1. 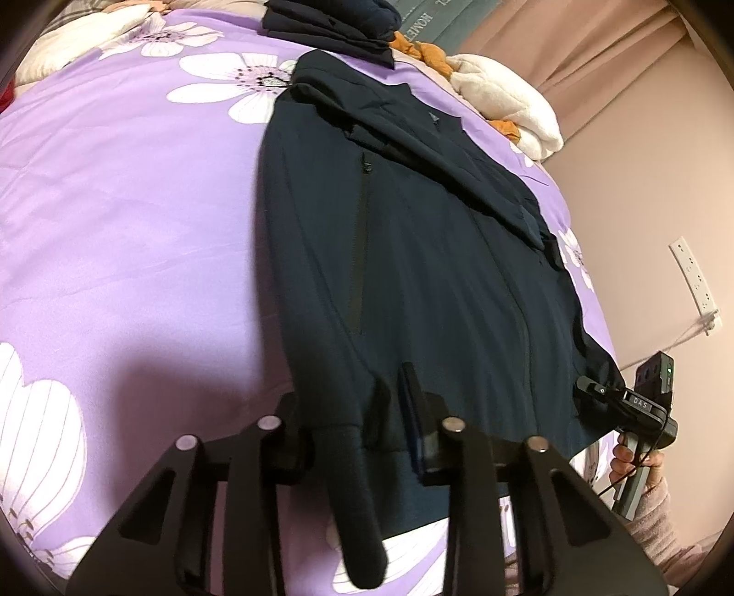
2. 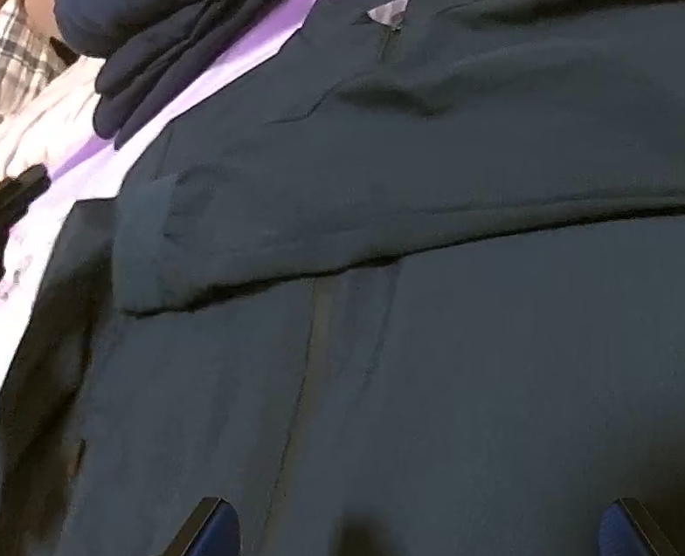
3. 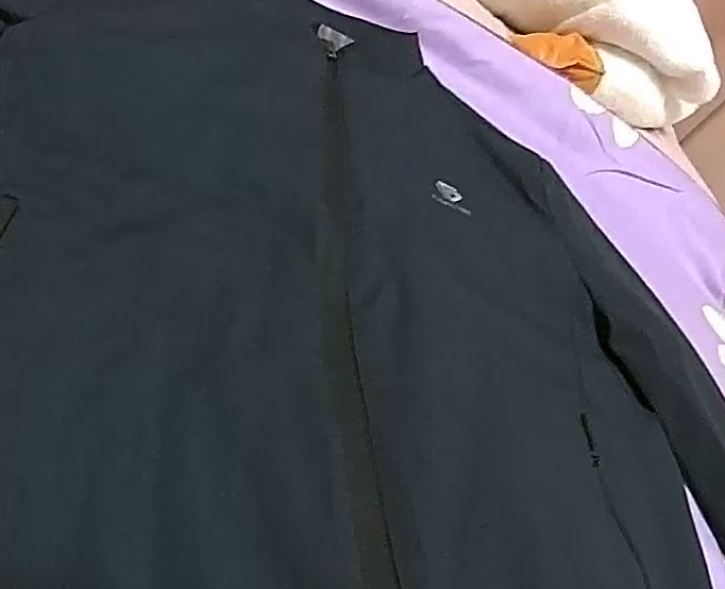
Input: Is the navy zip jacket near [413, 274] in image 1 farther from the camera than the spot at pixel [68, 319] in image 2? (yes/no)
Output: no
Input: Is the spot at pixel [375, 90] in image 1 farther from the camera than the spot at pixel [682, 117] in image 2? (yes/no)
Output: yes
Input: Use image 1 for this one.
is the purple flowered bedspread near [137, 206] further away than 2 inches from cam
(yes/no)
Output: yes
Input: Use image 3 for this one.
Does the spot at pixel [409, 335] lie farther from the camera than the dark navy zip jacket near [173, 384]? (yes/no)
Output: yes
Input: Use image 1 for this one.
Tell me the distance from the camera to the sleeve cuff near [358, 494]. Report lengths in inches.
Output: 2.6
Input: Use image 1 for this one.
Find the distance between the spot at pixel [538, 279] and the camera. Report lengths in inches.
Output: 12.2
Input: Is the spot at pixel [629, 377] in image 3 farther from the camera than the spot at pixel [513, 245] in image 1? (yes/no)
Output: yes
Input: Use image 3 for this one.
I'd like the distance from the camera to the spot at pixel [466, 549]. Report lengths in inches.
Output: 9.3
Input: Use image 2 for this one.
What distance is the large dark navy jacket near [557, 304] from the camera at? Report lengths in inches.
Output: 5.8
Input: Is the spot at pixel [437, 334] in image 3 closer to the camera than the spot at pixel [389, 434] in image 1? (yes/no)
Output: no
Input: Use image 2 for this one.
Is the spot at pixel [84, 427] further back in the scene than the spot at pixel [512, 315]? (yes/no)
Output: yes
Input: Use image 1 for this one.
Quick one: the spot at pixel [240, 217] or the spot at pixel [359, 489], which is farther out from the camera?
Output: spot at pixel [240, 217]
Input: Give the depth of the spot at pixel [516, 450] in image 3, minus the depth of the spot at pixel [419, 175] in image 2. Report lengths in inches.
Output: 3.1
